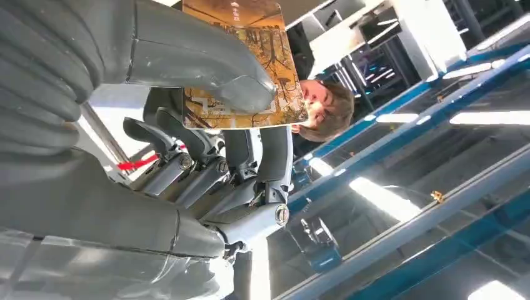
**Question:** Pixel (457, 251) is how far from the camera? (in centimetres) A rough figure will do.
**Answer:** Close to 196 cm.

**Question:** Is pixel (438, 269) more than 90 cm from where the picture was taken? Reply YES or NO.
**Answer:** YES

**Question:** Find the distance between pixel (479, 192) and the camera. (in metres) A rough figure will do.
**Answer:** It's about 2.27 m away.

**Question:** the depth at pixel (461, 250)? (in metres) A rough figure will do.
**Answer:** Its depth is about 1.96 m.

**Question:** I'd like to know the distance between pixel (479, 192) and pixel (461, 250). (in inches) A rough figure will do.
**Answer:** approx 24 in

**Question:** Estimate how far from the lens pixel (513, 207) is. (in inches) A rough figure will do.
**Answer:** The depth is 75 in.

